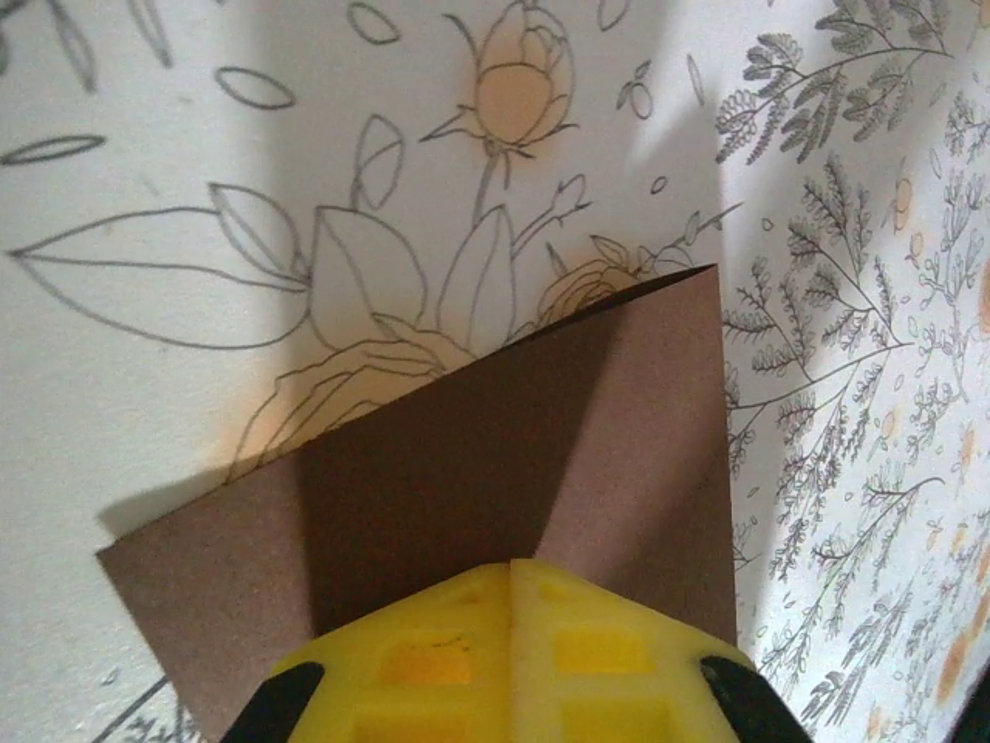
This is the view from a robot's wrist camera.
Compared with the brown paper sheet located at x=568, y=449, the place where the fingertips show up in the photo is lower.
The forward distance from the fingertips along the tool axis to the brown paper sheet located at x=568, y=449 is 0.4in.
